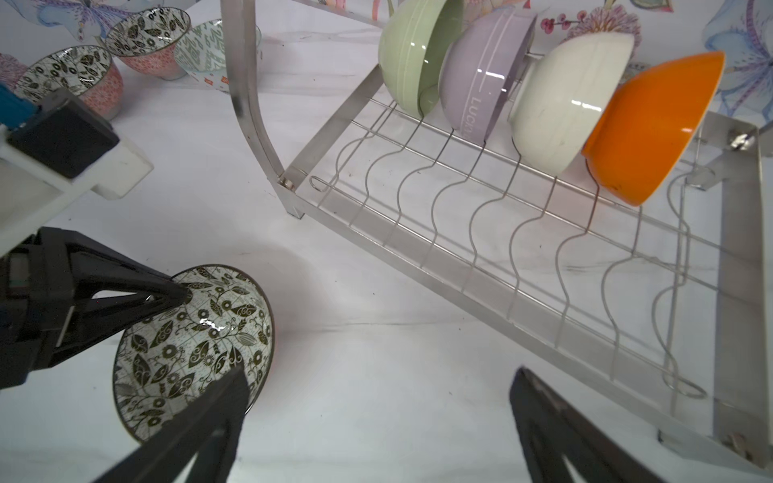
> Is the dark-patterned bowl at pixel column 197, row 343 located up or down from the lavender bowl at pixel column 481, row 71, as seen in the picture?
down
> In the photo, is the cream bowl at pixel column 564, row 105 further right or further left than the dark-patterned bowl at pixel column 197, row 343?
right
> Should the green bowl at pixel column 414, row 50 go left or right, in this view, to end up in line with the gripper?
left
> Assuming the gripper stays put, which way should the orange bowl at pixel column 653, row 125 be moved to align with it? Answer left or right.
left
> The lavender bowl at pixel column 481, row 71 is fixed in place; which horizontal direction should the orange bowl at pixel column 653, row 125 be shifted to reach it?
left
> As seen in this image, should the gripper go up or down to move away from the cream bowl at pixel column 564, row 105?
down
